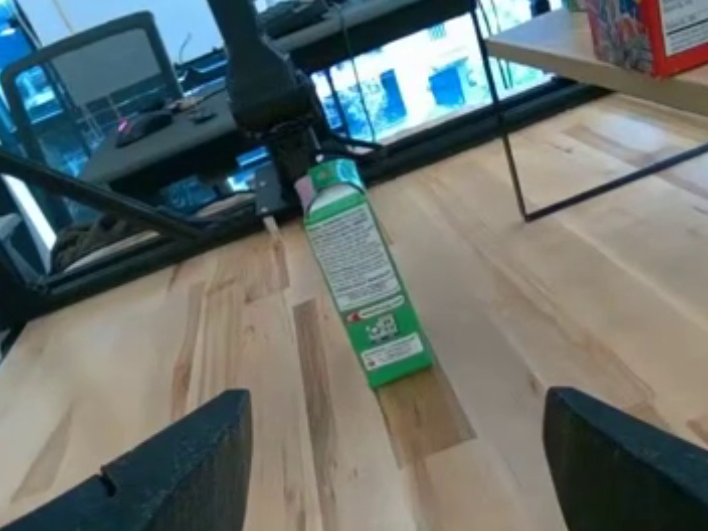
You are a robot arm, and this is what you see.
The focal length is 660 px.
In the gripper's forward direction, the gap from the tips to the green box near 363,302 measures 255 millimetres.
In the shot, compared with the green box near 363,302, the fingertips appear lower.
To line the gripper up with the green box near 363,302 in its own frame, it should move 1 millimetre left and 76 millimetres down.
